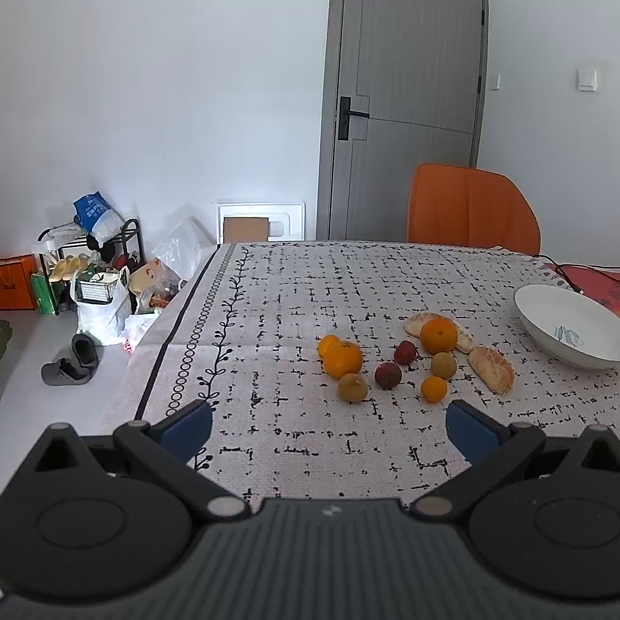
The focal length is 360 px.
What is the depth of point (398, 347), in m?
0.371
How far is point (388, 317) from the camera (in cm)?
45.2
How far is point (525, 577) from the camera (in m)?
0.038
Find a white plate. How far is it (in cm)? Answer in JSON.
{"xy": [573, 328], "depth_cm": 44.9}
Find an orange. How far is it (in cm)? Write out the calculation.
Position in the image: (343, 358)
Edges: (323, 364), (361, 352)
Span in pixels = √((361 - 323)² + (364 - 352)²) = 40 px
Real span ≈ 3.9 cm
Depth = focal length × real span / span in pixels = 360 × 3.9 / 40 = 35.1 cm
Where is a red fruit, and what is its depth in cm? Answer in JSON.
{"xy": [404, 356], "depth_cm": 36.8}
